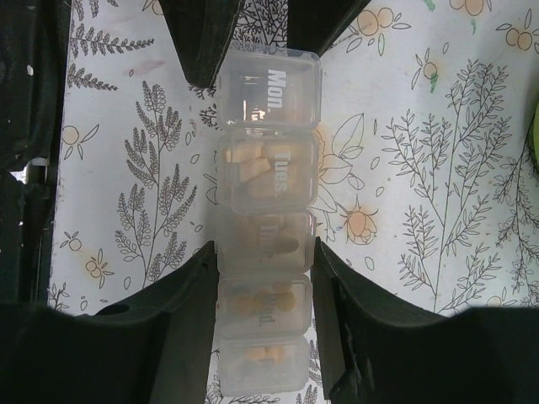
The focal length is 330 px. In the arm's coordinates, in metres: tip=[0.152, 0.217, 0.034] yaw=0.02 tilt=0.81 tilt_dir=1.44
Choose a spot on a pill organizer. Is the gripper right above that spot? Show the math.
Pill organizer: at (268, 182)
Spot straight below the gripper: (266, 248)
Gap right in the image ≈ -0.003 m
Gap up in the image ≈ 0.030 m
Image right, in the arm's axes = (cos(yaw), sin(yaw)) = (cos(0.02), sin(0.02)) = (1.000, 0.020)
Image up, in the arm's axes = (-sin(yaw), cos(yaw)) = (-0.020, 1.000)
Move = gap right · image right + gap up · image up = -0.003 · (1.000, 0.020) + 0.030 · (-0.020, 1.000) = (-0.004, 0.030) m
New position = tip + move = (0.152, 0.217) + (-0.004, 0.030) = (0.148, 0.247) m
Length of the move = √((-0.004)² + 0.030²) = 0.030 m
Lined up (within 0.02 m)? 0.030 ≥ 0.02, so no
